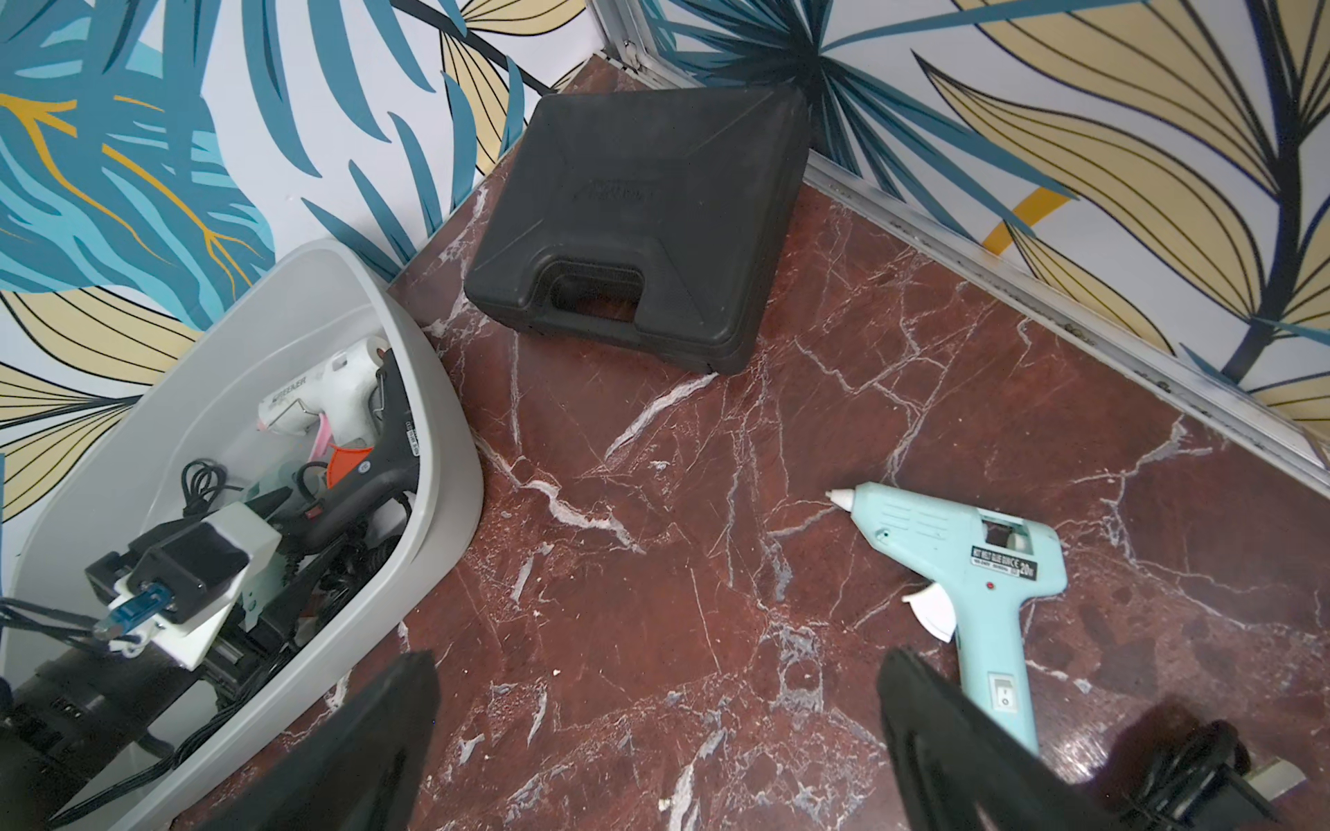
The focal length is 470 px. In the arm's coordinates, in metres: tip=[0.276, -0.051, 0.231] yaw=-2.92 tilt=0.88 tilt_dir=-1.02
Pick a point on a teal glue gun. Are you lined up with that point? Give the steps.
Teal glue gun: at (965, 555)
Going straight down, the gripper lands at: (784, 625)
Error right in the image ≈ 0.098 m
Error up in the image ≈ 0.035 m
Image right, in the arm's axes = (cos(yaw), sin(yaw)) = (cos(-2.92), sin(-2.92)) = (-0.976, -0.220)
Image up, in the arm's axes = (-sin(yaw), cos(yaw)) = (0.220, -0.976)
Move = error right * image right + error up * image up = 0.098 * (-0.976, -0.220) + 0.035 * (0.220, -0.976) = (-0.088, -0.056) m
New position = tip + move = (0.276, -0.051) + (-0.088, -0.056) = (0.188, -0.107) m
Distance to move = sqrt((-0.088)^2 + (-0.056)^2) = 0.104 m
Lined up (within 0.02 m)? 0.104 >= 0.02, so no
